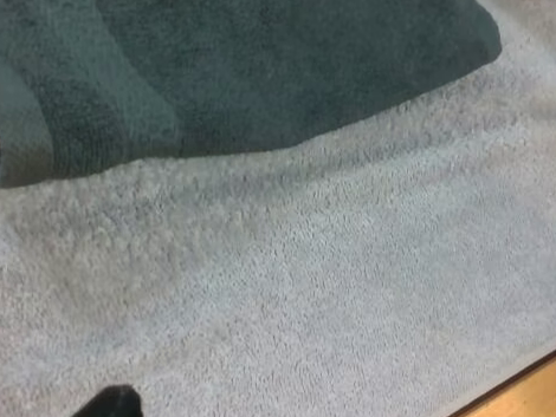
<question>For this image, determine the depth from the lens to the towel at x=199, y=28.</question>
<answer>About 13.7 in.</answer>
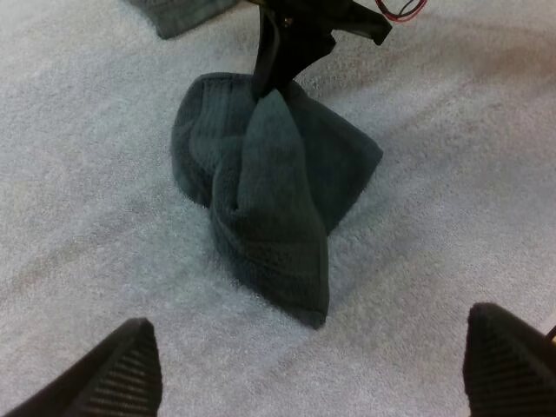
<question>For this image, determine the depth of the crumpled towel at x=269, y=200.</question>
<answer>About 14.3 in.</answer>
